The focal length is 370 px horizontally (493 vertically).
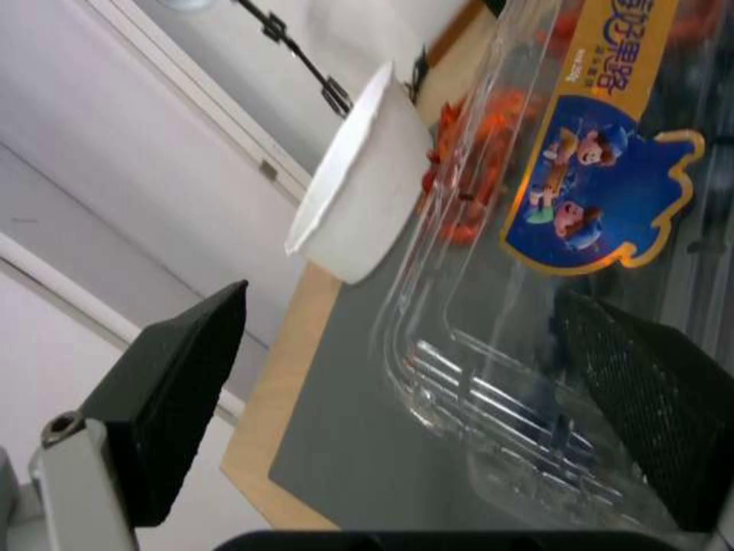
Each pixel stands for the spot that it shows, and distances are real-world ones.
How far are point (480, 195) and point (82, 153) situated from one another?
1.052 m

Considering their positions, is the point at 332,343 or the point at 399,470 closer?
the point at 399,470

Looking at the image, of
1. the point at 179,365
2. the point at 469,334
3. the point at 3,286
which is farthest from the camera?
the point at 3,286

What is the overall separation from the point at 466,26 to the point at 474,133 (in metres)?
0.373

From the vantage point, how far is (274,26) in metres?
0.692

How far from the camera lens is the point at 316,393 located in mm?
432

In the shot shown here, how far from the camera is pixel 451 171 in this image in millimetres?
337

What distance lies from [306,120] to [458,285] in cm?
85.2

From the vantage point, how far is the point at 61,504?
0.056 m

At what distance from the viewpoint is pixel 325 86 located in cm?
73.5

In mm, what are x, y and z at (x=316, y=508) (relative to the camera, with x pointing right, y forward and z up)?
(-45, 317, -150)

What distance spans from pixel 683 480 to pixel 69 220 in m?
1.182

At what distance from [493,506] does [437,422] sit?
2.48 inches

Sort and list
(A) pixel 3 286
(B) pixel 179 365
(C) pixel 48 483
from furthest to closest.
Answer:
(A) pixel 3 286 > (B) pixel 179 365 > (C) pixel 48 483

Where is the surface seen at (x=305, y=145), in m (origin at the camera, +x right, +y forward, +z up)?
(-0.186, 1.088, 0.284)

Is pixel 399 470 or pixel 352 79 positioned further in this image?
pixel 352 79

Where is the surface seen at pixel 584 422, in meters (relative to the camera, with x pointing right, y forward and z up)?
(0.090, 0.154, -0.046)

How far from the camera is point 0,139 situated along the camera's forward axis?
921 mm

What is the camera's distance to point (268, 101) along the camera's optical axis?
40.59 inches

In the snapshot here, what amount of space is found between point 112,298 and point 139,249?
0.612ft

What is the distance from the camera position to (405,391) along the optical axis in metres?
0.279

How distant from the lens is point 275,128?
1.052 meters

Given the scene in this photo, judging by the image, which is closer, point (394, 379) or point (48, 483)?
point (48, 483)
